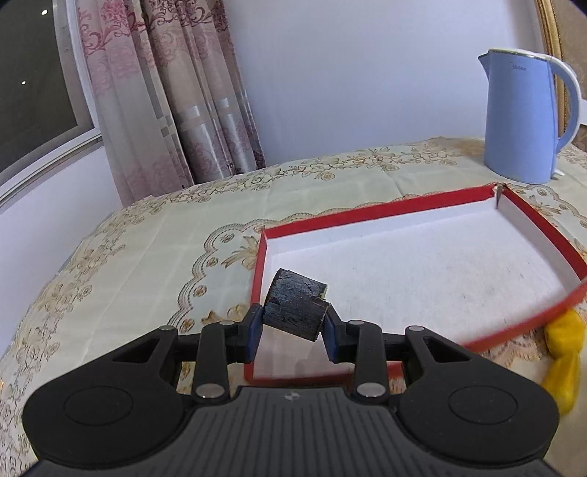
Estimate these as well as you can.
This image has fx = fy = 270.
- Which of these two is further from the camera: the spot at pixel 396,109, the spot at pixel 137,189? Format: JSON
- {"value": "spot at pixel 396,109"}
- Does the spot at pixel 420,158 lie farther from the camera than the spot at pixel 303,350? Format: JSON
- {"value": true}
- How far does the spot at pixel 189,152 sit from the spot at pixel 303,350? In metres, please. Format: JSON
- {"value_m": 0.833}
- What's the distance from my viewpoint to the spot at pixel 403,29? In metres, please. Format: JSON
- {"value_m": 0.785}
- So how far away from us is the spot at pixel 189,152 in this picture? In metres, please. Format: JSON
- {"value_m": 0.849}
